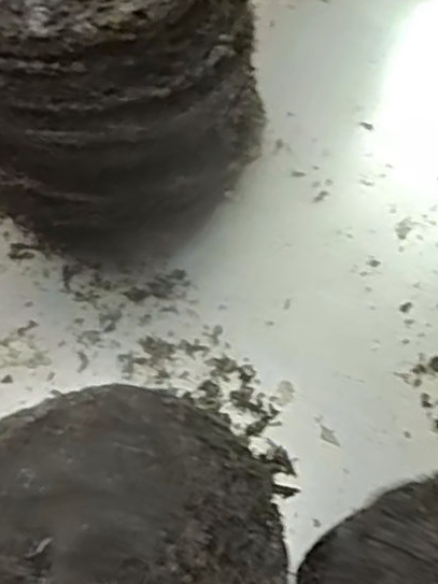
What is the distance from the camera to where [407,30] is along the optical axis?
751 mm

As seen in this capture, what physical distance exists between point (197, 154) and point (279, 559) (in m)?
0.298

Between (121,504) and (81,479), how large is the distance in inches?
1.03

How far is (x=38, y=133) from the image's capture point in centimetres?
48.4

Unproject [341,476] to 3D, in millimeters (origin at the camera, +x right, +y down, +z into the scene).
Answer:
(90, 137, 532)

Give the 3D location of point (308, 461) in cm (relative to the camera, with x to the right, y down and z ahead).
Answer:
(6.6, 12.7, 53.7)

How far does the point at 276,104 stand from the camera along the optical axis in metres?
0.693

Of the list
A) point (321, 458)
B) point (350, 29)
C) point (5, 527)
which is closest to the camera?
point (5, 527)

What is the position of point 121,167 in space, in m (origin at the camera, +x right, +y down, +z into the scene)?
(-0.070, -0.088, 0.531)

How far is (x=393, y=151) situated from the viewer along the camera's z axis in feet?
2.240

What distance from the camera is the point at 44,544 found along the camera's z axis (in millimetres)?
344

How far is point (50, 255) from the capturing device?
0.607m

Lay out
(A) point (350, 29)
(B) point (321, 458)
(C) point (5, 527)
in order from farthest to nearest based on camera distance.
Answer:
(A) point (350, 29) > (B) point (321, 458) > (C) point (5, 527)

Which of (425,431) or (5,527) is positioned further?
(425,431)

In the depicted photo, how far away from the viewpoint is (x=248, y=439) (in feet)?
1.777

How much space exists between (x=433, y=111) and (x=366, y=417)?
316 mm

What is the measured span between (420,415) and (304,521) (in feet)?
0.413

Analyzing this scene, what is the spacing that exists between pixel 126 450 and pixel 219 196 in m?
0.306

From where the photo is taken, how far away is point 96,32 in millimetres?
433

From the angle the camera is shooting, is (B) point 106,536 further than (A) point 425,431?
No

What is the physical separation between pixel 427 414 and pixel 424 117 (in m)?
0.294

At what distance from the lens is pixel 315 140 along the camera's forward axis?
0.680 meters

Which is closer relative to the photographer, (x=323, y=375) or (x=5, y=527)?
(x=5, y=527)
